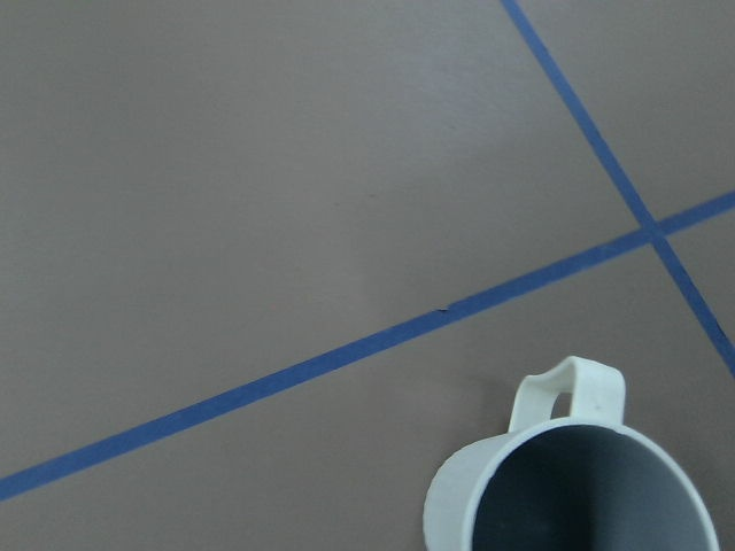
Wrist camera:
Prompt: The spot at pixel (540, 515) is less than 40 cm from camera, true? (Y/N)
Response: Y

Prompt: Now find how far the spot at pixel (43, 449) is from the spot at pixel (689, 289). Answer in centimeters.
Response: 34.9 cm

Prompt: What distance separates the spot at pixel (157, 173) from the camera? Answer in centimeters.
Response: 30.5 cm

Prompt: Q: distance between the spot at pixel (84, 114) and the spot at pixel (663, 336)? Answer in centimeters.
Response: 35.4 cm

Prompt: What's the camera depth reading for the spot at pixel (689, 289)? Answer in centimeters.
Response: 30.0 cm

Prompt: How far off is the spot at pixel (43, 449) from whoever took this picture? Answer in centimeters.
Response: 25.6 cm

Prompt: What is the depth value of the spot at pixel (490, 212)? Answer in centimeters.
Response: 30.9 cm

Prompt: How far away does the spot at pixel (84, 114) sit from the point where this was shot? Answer in centimeters.
Response: 31.5 cm

